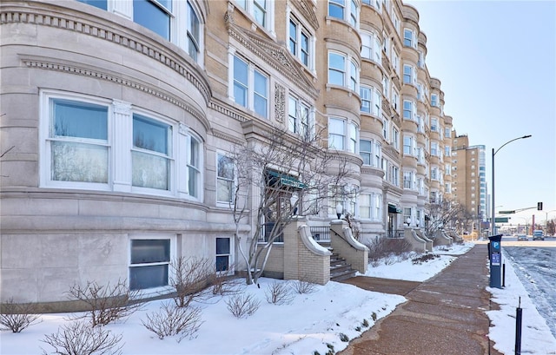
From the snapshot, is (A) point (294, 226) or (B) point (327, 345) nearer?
(B) point (327, 345)

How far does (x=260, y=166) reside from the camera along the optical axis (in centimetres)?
937

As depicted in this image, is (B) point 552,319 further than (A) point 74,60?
Yes

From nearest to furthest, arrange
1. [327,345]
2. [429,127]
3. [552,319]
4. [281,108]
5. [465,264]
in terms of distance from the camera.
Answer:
[327,345], [552,319], [281,108], [465,264], [429,127]

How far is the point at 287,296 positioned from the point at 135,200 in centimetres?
419

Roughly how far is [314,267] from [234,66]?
747 cm

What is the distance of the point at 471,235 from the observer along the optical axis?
2749 inches

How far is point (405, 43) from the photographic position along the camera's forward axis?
32.3 metres

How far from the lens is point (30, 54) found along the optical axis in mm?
6246

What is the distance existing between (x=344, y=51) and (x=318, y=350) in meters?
16.3

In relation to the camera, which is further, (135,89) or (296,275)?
(296,275)

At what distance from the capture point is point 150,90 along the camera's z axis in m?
7.64

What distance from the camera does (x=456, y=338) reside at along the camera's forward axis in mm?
6145

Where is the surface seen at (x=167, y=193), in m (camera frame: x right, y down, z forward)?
(-2.66, 0.38, 8.08)

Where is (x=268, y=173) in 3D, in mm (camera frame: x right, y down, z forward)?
(-305, -145, 11242)

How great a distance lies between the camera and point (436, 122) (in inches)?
1779

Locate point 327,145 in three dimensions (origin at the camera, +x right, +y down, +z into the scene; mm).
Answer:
(2492, -1603, 16781)

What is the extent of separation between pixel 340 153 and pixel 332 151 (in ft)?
1.67

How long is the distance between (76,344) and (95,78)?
16.2 feet

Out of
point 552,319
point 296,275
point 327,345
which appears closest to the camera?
point 327,345

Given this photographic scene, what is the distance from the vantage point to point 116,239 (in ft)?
22.1

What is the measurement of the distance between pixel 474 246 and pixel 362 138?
27.4m

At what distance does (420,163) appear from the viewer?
35094 mm
